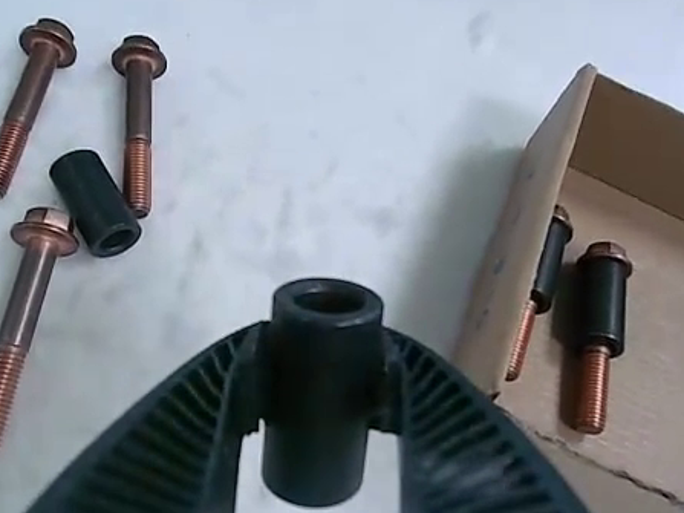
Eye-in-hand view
Between the cardboard box @ <516, 264> and the black sleeve @ <320, 394>, which is further from where the shot was taken?
The cardboard box
How wide is the black sleeve @ <320, 394> where the fingers would close on it? Roughly is fine. Spell it out.
Two centimetres
Estimate how far the cardboard box @ <516, 264> lies from the black sleeve @ <320, 394> in the physical scene. Roughly is fine. Spell it out.
Thirteen centimetres
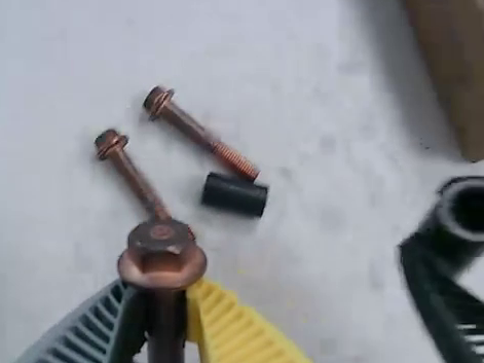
How wide is the loose sleeve @ <234, 193> where the fingers would close on it? Roughly is fine. Spell it out.
Two centimetres
Estimate how far the loose bolt @ <128, 167> lies from the loose sleeve @ <234, 193> in the physical scene. Roughly is fine. Spell it out.
Six centimetres
